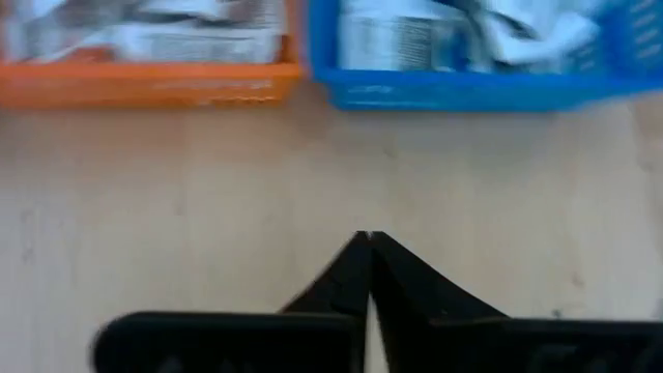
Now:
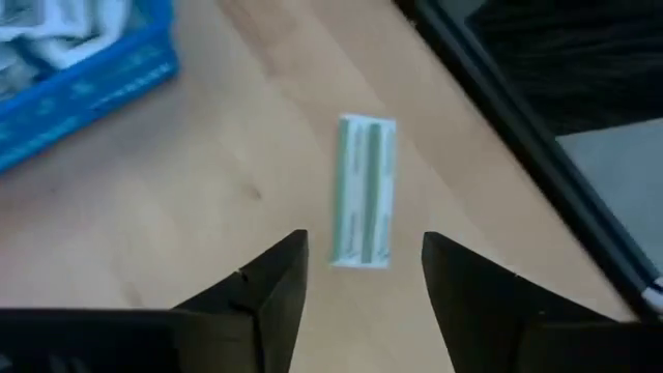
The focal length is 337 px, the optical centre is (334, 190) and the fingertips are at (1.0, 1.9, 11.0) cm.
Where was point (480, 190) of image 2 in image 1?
out of view
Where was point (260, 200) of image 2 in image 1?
[580, 288]
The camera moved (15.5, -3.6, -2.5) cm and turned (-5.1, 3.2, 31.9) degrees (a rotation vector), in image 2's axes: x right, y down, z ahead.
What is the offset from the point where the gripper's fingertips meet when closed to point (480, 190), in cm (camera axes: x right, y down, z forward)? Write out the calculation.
In image 1: out of view, so can't triangulate
Depth ≈ 23.3 cm
Right of the camera = (x − centre x) × depth / focal length = (480 − 334) × 23.3 / 337 = 10.1 cm
Down from the camera = (y − centre y) × depth / focal length = (190 − 190) × 23.3 / 337 = 0.0 cm
From the fingertips = (right, down, depth) − fingertips = (10.1, 0.0, 23.3) − (1.0, 1.9, 11.0) = (9.1, -1.9, 12.3) cm
If I closed now, would that point be between the fingertips? no
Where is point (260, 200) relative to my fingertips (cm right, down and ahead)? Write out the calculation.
In image 1: (580, 288)
Lens distortion: small
Without the rotation = (580, 288) rotated by (5.1, -3.2, -31.9) degrees = (558, 122)
Disparity in x = 558 − 260 = 298 px
Pixels from centre = 558 − 334 = 224 px
Depth = (focal length × move right − pixels from centre × move ahead) / disparity = (337 × 15.5 − 224 × (-2.5)) / 298 = (5223.5 − (-560)) / 298 = 5783.5 / 298 = 19.4 cm
Right of the camera = (x − centre x) × depth / focal length = (260 − 334) × 19.4 / 337 = -4.3 cm
Down from the camera = (y − centre y) × depth / focal length = (200 − 190) × 19.4 / 337 = 0.6 cm
From the fingertips = (right, down, depth) − fingertips = (-4.3, 0.6, 19.4) − (1.0, 1.9, 11.0) = (-5.3, -1.3, 8.4) cm
If I closed now, would that point be between the fingertips? no
